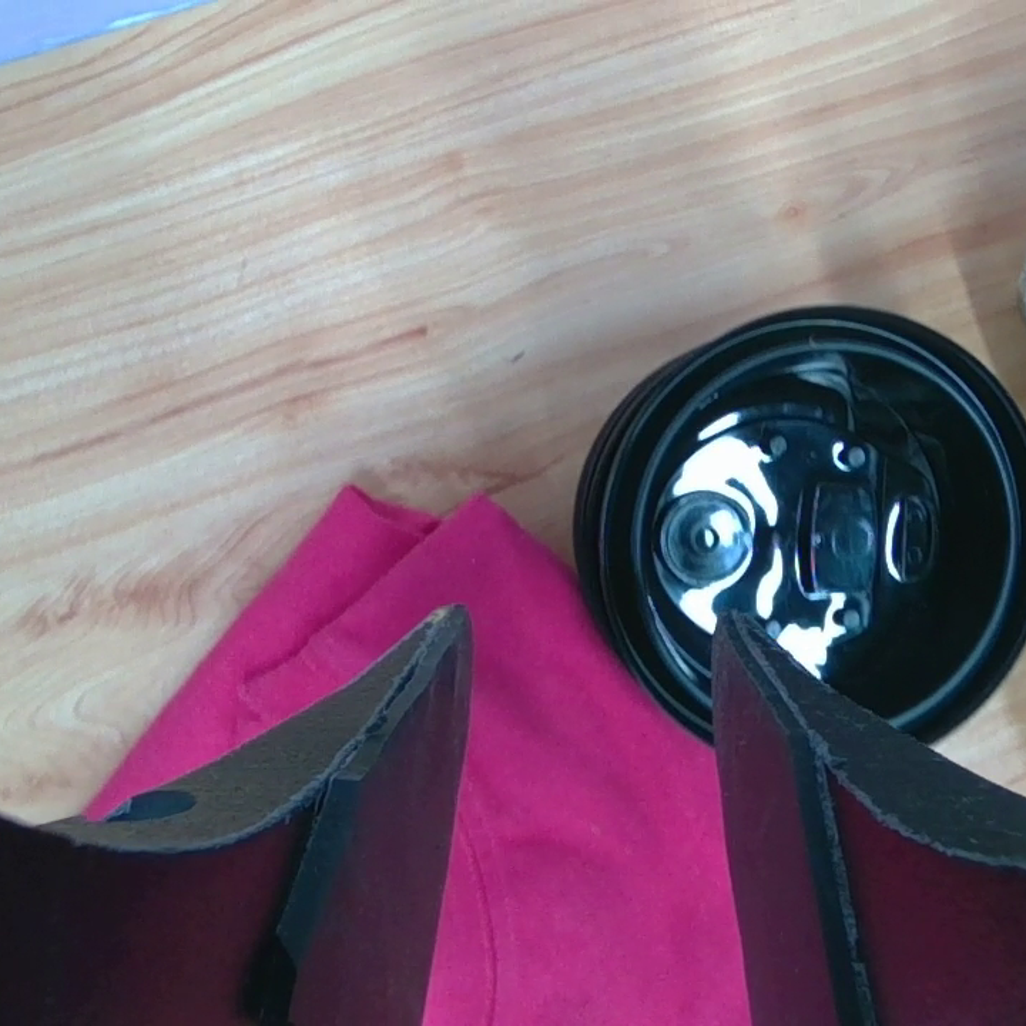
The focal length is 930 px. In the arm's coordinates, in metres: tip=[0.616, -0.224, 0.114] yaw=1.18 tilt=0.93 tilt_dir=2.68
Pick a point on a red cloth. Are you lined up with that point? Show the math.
Red cloth: pixel (570, 855)
Spot straight below the gripper: (564, 618)
Error right in the image ~ 0.003 m
Error up in the image ~ -0.056 m
Image right, in the arm's axes = (cos(yaw), sin(yaw)) = (cos(1.18), sin(1.18)) = (0.381, 0.925)
Image up, in the arm's axes = (-sin(yaw), cos(yaw)) = (-0.925, 0.381)
Move = error right * image right + error up * image up = 0.003 * (0.381, 0.925) + (-0.056) * (-0.925, 0.381) = (0.053, -0.019) m
Goal = tip + move = (0.616, -0.224) + (0.053, -0.019) = (0.669, -0.243) m
Distance to move = sqrt(0.053**2 + (-0.019)**2) = 0.056 m
Lined up (within 0.02 m)? 0.056 >= 0.02, so no
